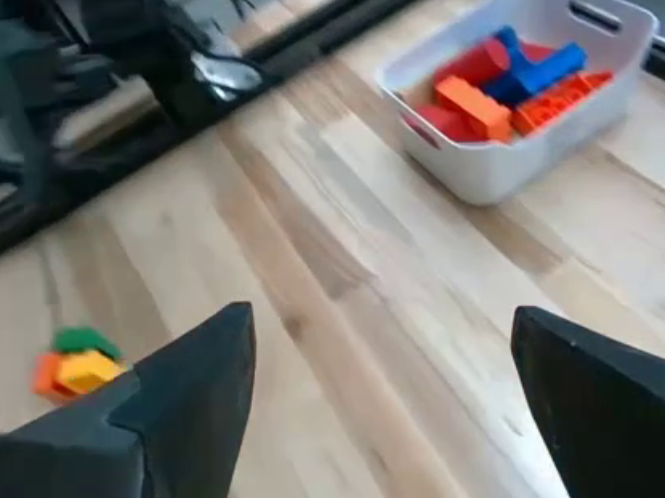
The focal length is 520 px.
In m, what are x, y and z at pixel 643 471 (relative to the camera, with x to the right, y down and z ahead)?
(0.041, 0.029, 0.068)

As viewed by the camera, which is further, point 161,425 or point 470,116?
point 470,116

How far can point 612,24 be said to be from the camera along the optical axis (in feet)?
1.413

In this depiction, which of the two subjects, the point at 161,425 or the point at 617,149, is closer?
the point at 161,425

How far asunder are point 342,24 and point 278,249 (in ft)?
1.056

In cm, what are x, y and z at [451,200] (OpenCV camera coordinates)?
(10.4, -4.2, 45.4)

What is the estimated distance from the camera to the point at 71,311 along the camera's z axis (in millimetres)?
504

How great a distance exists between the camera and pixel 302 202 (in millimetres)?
503

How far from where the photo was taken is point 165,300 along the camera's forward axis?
1.577 ft

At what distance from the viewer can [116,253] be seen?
53.4 cm

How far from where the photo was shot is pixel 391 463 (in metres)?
0.347

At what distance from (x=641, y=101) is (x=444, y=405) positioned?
328 mm

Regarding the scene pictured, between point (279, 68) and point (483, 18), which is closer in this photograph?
point (483, 18)

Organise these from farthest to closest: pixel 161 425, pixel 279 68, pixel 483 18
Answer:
1. pixel 279 68
2. pixel 483 18
3. pixel 161 425

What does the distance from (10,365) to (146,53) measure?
327 mm

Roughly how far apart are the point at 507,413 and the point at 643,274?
143 millimetres

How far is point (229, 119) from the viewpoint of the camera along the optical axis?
61.1 cm

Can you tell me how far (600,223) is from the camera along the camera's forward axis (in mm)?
402

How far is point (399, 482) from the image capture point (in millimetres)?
339

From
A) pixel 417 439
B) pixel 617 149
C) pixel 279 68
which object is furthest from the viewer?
pixel 279 68

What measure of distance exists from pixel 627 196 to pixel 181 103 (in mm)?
457

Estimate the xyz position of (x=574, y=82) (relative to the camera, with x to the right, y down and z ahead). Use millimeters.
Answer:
(203, -140, 428)

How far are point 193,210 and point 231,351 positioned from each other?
471 millimetres
